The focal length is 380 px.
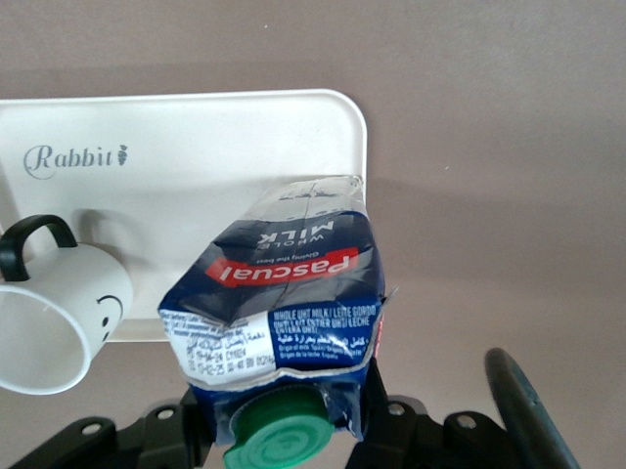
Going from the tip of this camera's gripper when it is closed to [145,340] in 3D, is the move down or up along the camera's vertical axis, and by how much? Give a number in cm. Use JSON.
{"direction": "down", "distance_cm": 4.1}

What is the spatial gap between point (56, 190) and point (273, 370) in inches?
11.62

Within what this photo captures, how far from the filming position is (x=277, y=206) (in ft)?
0.726

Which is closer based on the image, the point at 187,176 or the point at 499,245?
the point at 187,176

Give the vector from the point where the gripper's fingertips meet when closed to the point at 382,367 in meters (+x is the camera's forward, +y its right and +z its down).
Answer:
(0.224, 0.080, 0.076)

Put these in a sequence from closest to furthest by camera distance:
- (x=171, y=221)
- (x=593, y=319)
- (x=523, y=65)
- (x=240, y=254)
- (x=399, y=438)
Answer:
(x=399, y=438) < (x=240, y=254) < (x=523, y=65) < (x=171, y=221) < (x=593, y=319)

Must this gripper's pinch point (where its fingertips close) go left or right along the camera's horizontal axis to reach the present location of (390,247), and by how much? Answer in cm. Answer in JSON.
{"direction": "right", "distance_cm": 7.7}

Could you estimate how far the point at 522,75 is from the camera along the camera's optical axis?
281 mm

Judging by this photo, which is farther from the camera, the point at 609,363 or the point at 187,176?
the point at 609,363

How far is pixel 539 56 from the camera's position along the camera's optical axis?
0.903 ft

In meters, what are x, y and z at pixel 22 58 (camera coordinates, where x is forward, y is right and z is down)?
(0.278, -0.217, -0.132)

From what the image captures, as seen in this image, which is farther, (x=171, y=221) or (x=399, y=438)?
(x=171, y=221)

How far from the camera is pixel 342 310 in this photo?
10.6 centimetres

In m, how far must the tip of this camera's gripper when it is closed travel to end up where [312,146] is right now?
0.185

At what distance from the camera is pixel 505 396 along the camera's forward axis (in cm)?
10.4

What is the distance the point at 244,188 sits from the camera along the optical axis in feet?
1.015

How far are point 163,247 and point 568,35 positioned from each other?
0.357 metres

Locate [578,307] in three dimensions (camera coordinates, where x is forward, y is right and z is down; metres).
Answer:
(0.359, 0.252, 0.068)

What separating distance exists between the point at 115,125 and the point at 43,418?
0.348m

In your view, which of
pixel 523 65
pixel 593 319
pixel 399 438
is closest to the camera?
pixel 399 438

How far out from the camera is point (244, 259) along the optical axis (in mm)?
147

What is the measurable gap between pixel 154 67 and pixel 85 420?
0.834 feet

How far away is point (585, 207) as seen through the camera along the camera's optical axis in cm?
32.0

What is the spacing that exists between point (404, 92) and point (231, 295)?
229 millimetres

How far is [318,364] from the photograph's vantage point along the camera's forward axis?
111 millimetres

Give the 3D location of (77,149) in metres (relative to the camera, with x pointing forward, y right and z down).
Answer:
(0.299, -0.189, -0.069)

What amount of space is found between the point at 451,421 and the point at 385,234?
0.759 feet
